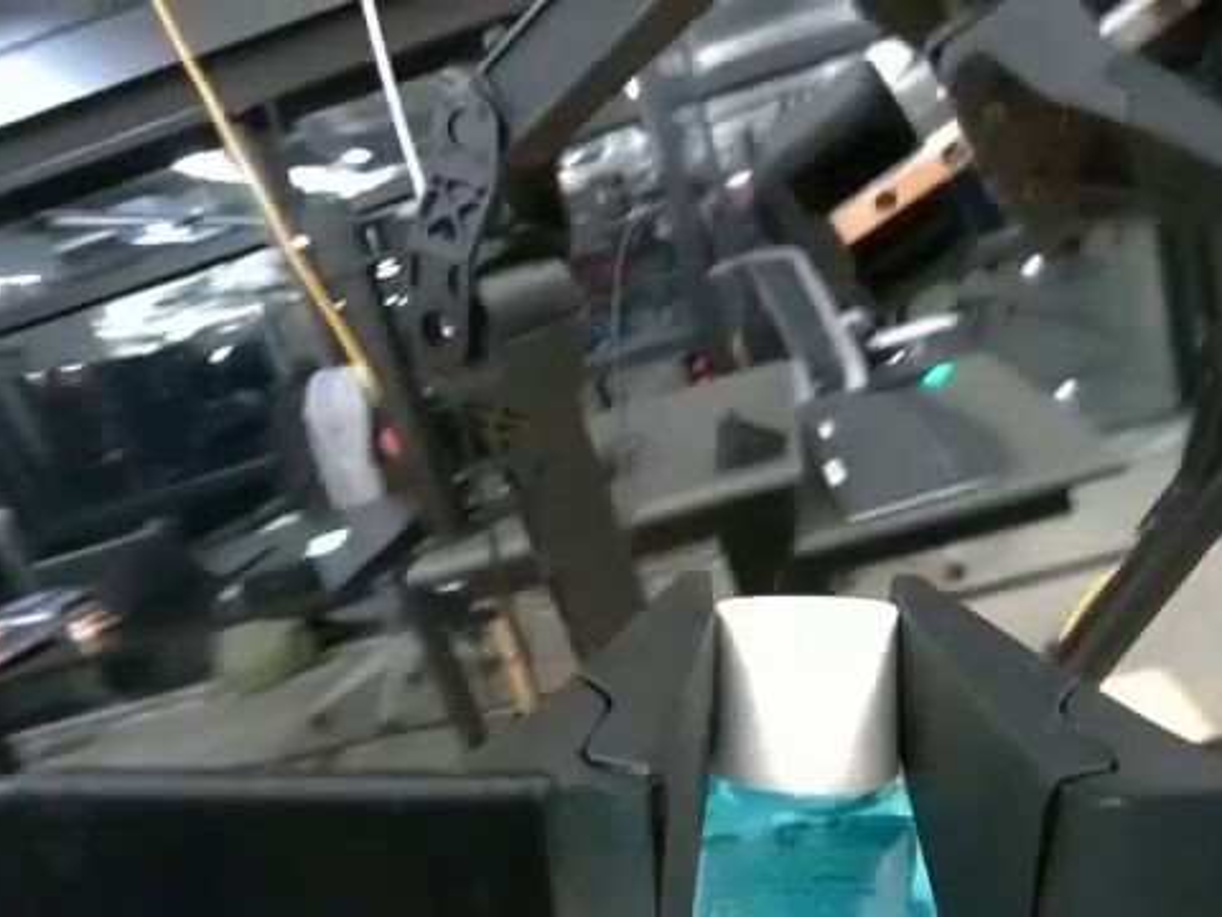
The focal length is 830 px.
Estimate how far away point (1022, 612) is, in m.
2.508
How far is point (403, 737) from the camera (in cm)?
266.0
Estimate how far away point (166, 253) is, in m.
3.045
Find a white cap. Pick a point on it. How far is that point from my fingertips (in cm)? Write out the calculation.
Where the fingertips would meet: at (797, 611), depth ≈ 11.0 cm
White cap: at (805, 742), depth ≈ 9.0 cm
Forward = object depth - fingertip depth = 9.0 - 11.0 = -2.0 cm
Right of the fingertips ≈ -0.1 cm
Down from the fingertips ≈ 1.1 cm
Distance = √(forward² + right² + down²) = √((-2.0)² + (-0.1)² + 1.1²) = 2.3 cm
